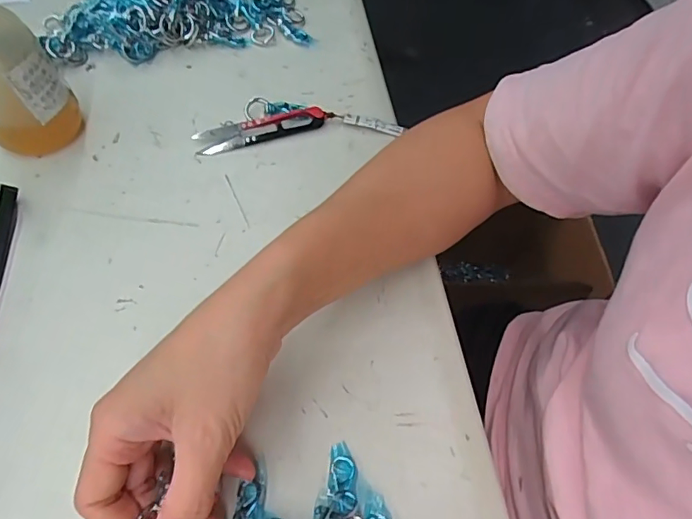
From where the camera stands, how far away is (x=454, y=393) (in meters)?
0.31

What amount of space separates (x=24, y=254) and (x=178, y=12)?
0.848ft

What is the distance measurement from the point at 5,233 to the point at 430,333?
0.992ft

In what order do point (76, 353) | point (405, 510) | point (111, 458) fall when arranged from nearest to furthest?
point (111, 458)
point (405, 510)
point (76, 353)

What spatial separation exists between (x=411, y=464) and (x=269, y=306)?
0.415 feet

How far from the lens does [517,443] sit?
0.40 m

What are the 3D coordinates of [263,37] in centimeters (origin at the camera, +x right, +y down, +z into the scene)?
(-7.9, -21.3, 49.1)

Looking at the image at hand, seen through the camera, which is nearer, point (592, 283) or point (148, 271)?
point (148, 271)

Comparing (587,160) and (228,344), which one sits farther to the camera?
(587,160)

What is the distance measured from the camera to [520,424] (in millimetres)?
408

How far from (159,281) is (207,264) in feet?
0.11

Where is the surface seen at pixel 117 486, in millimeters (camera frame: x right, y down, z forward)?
(-107, 106, 240)

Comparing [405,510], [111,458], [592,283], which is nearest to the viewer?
[111,458]

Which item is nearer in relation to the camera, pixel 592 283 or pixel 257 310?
pixel 257 310

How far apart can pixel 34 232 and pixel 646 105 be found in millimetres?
392

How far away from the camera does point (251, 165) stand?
406 mm

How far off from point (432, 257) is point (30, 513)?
27.7 cm

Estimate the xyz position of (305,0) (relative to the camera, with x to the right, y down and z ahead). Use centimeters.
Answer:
(-4.2, -26.3, 52.1)

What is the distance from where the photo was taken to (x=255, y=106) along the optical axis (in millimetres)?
432

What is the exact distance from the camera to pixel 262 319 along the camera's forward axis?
24.4cm

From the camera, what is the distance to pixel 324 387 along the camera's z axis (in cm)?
31.2

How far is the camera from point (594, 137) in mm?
279

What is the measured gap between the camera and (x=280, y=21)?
493mm
